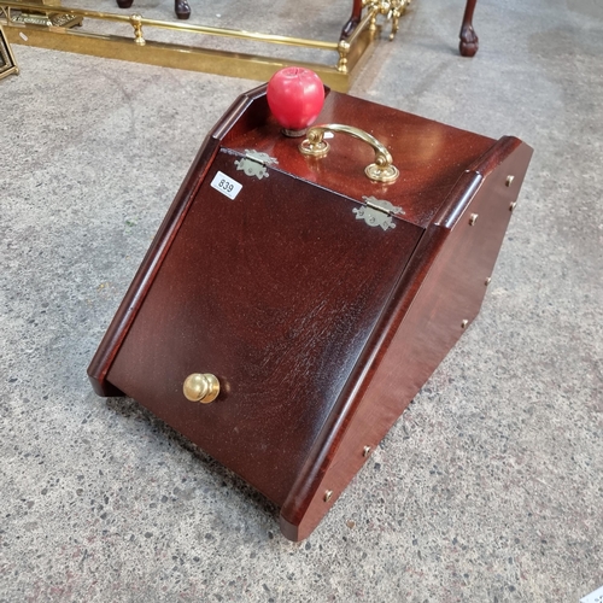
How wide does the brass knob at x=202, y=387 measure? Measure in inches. About 1.4 inches across.
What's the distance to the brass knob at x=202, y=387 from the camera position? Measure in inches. 40.6 inches from the camera.
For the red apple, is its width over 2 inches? Yes.
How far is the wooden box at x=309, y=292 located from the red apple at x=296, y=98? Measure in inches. Estimated: 9.2 inches.
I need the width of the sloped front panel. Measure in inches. About 10.0 inches across.
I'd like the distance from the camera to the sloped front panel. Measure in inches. 42.0 inches.
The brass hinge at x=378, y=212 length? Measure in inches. 2.3 inches or so.
